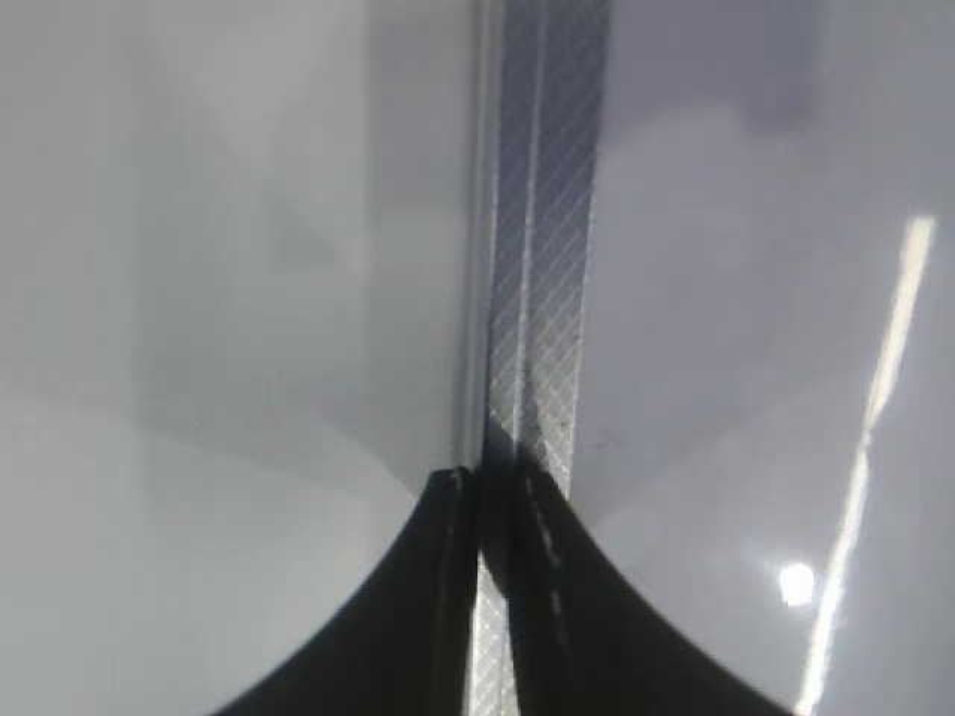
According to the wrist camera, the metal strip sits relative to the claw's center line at 76 mm up.
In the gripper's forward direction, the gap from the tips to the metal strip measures 22 mm.
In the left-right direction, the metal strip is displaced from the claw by 7 mm to the right.
